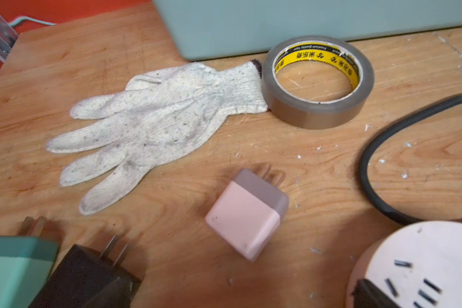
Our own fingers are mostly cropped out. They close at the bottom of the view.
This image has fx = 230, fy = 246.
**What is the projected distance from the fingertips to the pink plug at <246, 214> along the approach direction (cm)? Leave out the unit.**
5

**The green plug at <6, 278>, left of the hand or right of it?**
left

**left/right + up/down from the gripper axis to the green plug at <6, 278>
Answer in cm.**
15 to the left, then 4 down

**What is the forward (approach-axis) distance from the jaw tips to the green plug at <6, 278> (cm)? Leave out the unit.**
4

